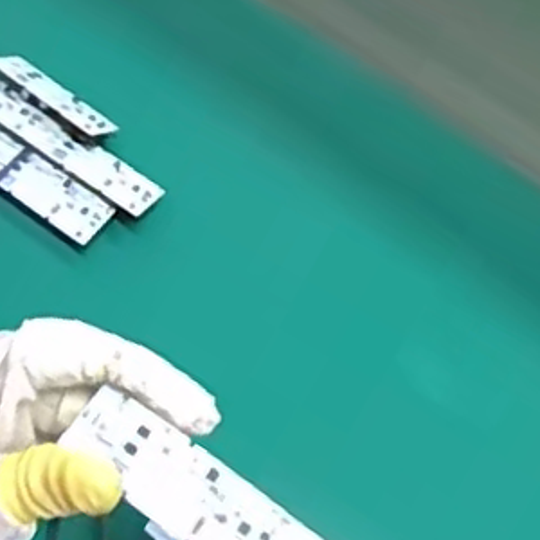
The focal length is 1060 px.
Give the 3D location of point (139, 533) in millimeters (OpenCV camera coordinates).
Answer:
(-51, 102, 416)

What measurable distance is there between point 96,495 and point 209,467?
3.5cm

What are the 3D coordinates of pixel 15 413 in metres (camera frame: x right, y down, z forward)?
(-0.074, 0.042, 0.303)

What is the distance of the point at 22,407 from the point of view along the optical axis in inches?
11.99

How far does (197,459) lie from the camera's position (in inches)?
11.73

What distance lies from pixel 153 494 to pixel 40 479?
0.031m

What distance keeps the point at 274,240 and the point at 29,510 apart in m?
0.383

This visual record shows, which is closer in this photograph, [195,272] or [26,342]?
[26,342]

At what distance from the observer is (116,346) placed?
0.300 meters

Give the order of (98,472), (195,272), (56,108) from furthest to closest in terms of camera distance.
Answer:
(195,272) > (56,108) > (98,472)

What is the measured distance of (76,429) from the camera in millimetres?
296

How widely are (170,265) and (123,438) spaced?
0.367 metres

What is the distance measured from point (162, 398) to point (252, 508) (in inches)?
1.50

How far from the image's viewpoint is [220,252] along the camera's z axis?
2.165 feet

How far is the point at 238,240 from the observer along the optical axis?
0.658 meters

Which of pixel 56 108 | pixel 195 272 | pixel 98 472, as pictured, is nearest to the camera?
pixel 98 472

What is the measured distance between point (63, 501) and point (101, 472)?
0.54 inches

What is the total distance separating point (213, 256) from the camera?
658 mm

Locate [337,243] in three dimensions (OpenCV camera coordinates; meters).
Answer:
(0.040, -0.016, 0.653)

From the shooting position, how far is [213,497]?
29.5 cm

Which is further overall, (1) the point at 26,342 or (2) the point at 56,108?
(2) the point at 56,108

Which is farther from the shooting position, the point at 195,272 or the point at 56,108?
the point at 195,272

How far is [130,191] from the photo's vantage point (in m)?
0.463
